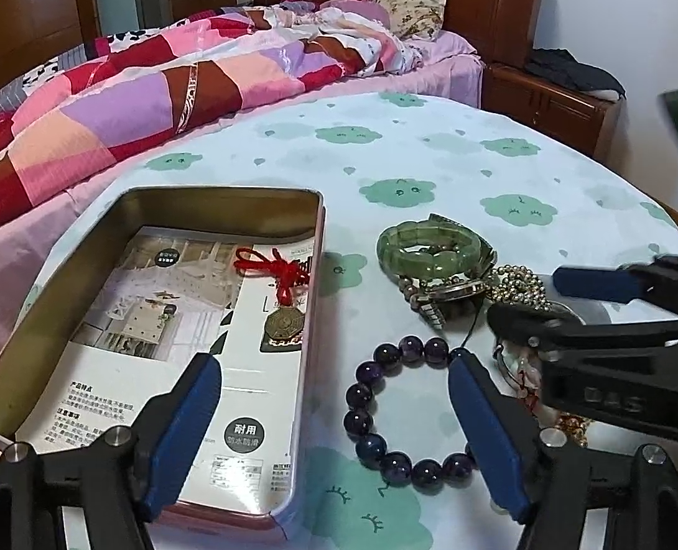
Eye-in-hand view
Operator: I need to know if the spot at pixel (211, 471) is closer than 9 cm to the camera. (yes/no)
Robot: no
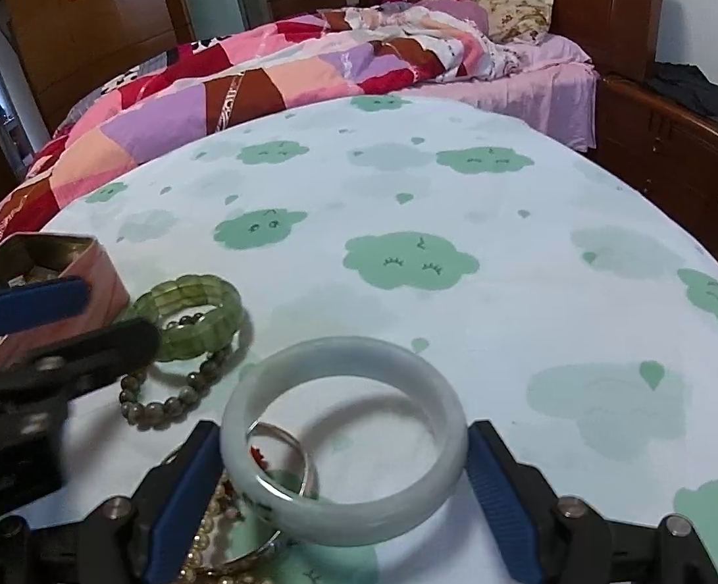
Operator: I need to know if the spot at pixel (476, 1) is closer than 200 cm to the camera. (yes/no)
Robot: yes
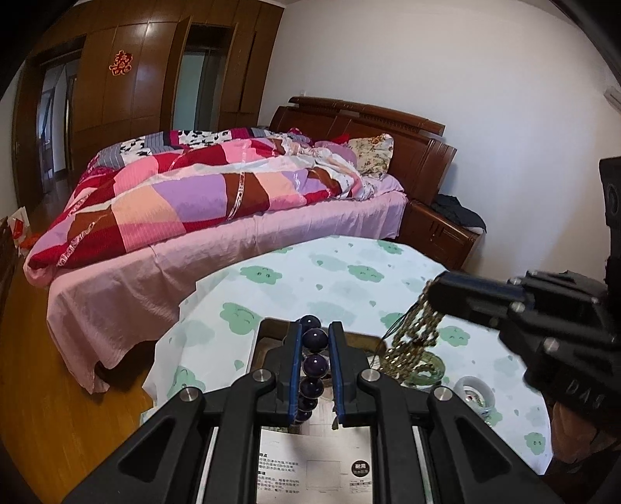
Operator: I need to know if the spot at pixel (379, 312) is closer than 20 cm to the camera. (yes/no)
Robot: no
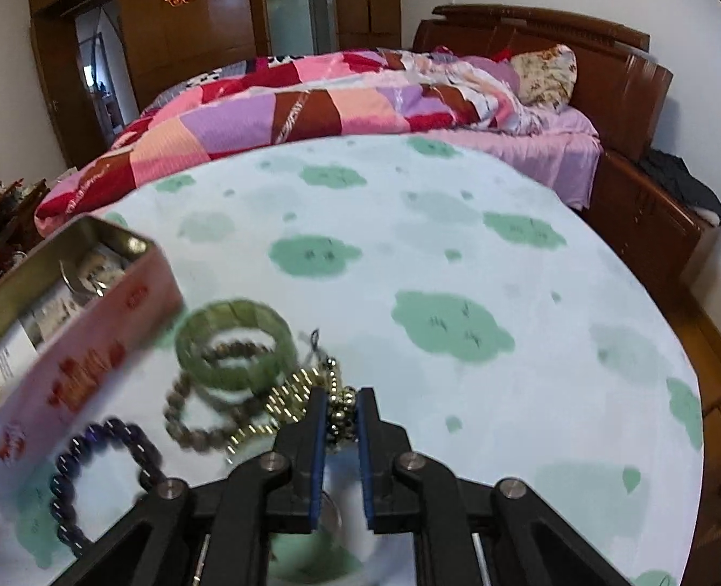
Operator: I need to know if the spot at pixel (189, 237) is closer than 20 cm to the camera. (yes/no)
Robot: no
